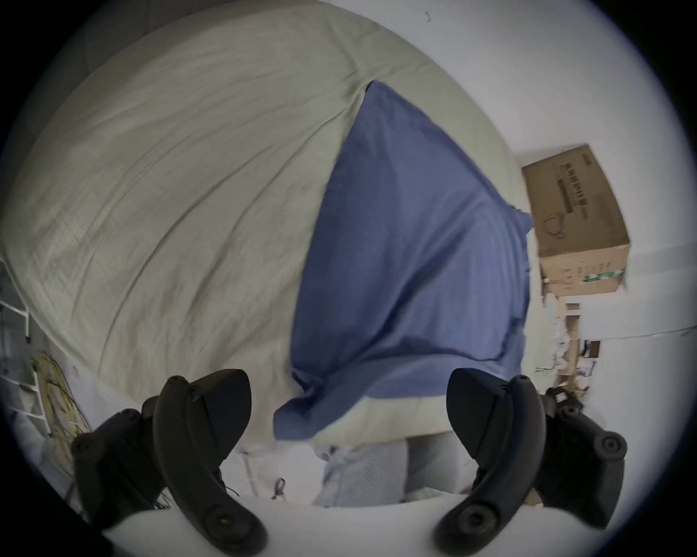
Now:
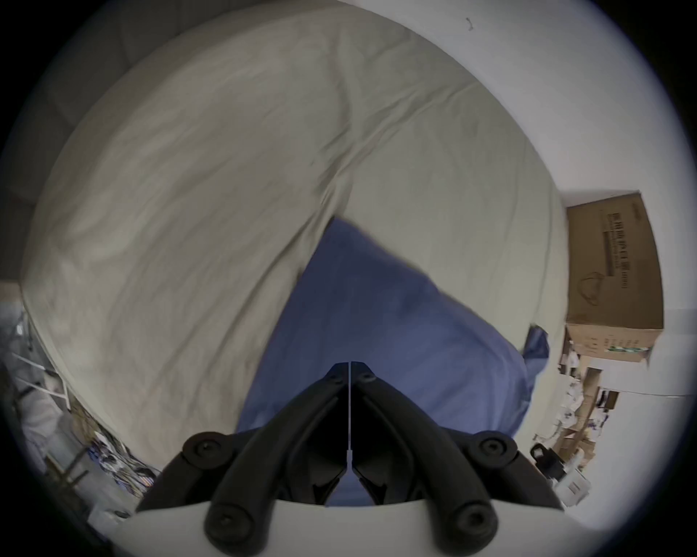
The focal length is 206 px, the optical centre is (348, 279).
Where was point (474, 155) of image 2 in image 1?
[433, 111]
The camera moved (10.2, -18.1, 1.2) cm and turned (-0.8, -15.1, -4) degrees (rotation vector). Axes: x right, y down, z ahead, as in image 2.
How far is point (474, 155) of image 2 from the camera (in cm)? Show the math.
Same point in image 1: (433, 111)
Lens distortion: too large to triangulate
Depth by eye ≈ 28.6 cm
